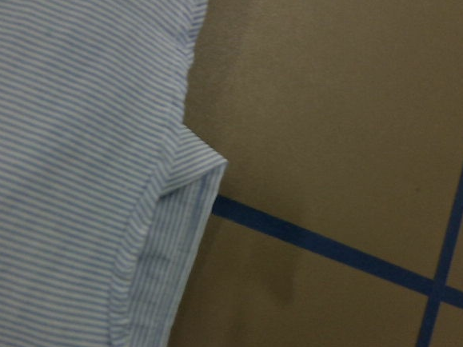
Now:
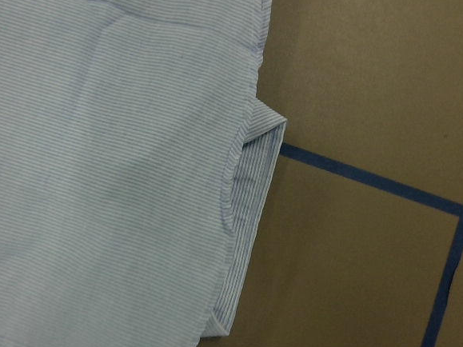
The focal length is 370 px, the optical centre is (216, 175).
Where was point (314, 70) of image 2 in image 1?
[262, 85]
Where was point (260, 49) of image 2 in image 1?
[191, 41]
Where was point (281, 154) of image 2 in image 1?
[213, 213]
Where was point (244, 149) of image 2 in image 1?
[152, 207]
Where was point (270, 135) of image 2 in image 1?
[198, 184]
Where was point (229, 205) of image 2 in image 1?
[124, 317]
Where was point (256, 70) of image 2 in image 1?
[183, 76]
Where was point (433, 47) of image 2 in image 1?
[405, 72]
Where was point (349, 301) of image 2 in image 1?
out of view
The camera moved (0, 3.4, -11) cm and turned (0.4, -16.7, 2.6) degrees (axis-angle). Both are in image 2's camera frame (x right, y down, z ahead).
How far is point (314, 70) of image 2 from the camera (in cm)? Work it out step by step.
In image 1: (262, 85)
Lens distortion: small
With the camera's turn undone = (262, 85) rotated by (-0.4, 16.7, -2.6) degrees = (374, 76)
Shift in x = 374 - 314 = 60 px
Pixels from centre = 374 - 216 = 158 px
Depth = (focal length * move right - pixels from centre * move ahead) / shift = (370 * 0 - 158 * (-11)) / 60 = (0 - (-1738)) / 60 = 1738 / 60 = 29.0 cm
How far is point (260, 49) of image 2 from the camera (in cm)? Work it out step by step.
In image 1: (191, 41)
Lens distortion: small
With the camera's turn undone = (191, 41) rotated by (-0.4, 16.7, -2.6) degrees = (294, 40)
Shift in x = 294 - 260 = 34 px
Pixels from centre = 294 - 216 = 78 px
Depth = (focal length * move right - pixels from centre * move ahead) / shift = (370 * 0 - 78 * (-11)) / 34 = (0 - (-858)) / 34 = 858 / 34 = 25.2 cm
